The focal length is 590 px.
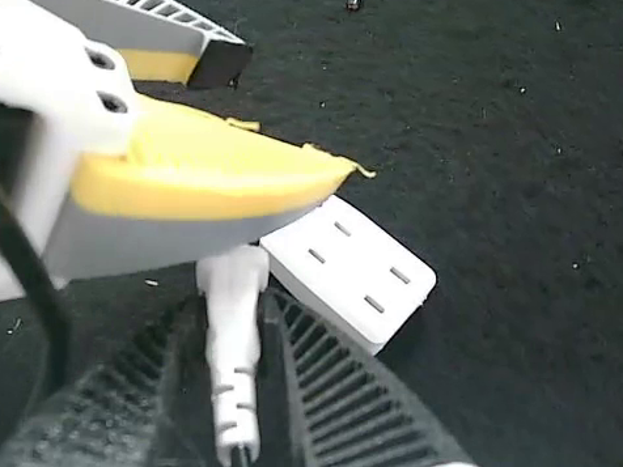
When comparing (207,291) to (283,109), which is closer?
(207,291)

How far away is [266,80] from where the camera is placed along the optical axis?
0.225 meters

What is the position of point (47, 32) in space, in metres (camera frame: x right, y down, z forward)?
(-0.035, -0.027, 0.078)

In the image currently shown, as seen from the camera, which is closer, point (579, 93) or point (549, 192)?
point (549, 192)

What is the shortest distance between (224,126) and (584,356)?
135 millimetres

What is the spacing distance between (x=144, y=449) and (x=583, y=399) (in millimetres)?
140

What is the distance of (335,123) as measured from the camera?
0.716 feet

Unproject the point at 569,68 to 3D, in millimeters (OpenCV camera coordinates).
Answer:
(99, -63, 235)

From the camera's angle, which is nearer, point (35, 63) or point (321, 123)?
point (35, 63)

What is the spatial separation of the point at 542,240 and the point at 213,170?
140 mm

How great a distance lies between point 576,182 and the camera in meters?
0.212

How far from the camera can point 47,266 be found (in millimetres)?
88

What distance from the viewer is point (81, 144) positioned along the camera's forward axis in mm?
79

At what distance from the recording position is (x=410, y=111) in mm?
222

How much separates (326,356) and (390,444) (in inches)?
0.87

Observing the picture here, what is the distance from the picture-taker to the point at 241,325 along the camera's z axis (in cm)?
12.0

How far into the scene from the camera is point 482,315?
0.616 feet

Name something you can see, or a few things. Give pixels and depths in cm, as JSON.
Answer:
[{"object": "socket", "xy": [352, 270], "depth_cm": 17.1}, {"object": "white two-prong plug", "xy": [231, 335], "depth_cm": 11.8}]
